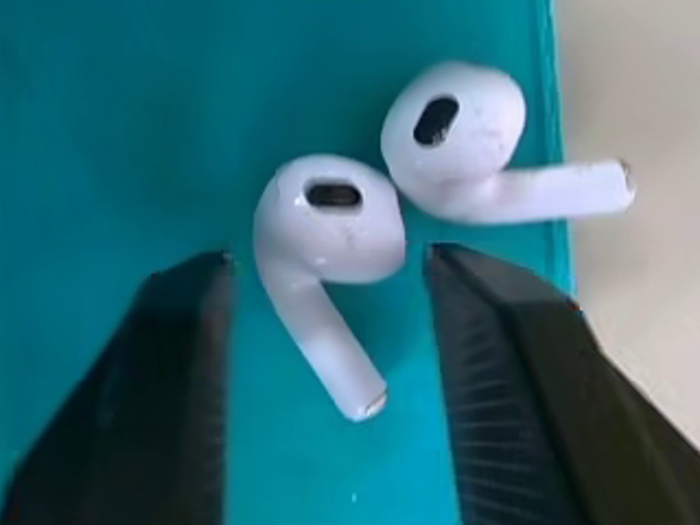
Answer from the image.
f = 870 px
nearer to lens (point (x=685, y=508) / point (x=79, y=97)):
Point (x=685, y=508)
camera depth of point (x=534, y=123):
124 millimeters
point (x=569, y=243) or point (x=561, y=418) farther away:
Point (x=569, y=243)
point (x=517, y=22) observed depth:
121 millimeters
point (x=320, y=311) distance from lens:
112 millimeters
